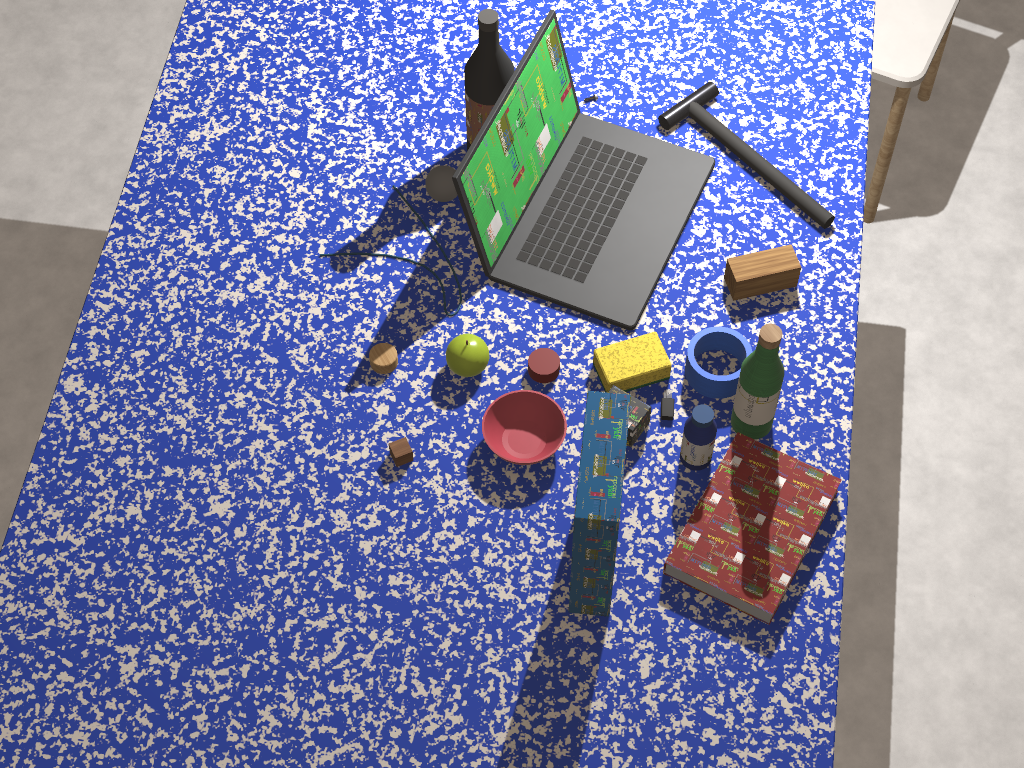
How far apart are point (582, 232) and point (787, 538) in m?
0.601

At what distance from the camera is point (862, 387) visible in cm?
356.5

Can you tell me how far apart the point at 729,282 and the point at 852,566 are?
3.025ft

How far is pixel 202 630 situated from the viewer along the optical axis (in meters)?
2.368

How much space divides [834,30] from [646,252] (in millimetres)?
574

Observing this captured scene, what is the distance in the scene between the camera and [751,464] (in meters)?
2.462

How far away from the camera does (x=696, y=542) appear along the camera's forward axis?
2398 millimetres

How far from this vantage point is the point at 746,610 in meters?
2.374

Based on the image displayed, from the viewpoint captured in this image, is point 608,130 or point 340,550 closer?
point 340,550

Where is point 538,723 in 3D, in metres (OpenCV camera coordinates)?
(0.035, 0.443, 2.297)

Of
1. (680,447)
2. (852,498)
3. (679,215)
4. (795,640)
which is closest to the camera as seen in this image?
(795,640)

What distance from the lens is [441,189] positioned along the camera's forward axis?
2709 millimetres

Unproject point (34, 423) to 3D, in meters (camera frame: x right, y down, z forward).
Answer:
(-0.957, 0.079, 3.525)

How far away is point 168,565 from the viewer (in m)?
2.419

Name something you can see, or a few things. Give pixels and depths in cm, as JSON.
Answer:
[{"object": "bottle", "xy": [698, 438], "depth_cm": 242.4}, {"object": "bowl", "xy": [524, 427], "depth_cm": 253.0}]

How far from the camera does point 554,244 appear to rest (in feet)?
8.830

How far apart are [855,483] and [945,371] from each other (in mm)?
334

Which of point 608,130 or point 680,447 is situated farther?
point 608,130
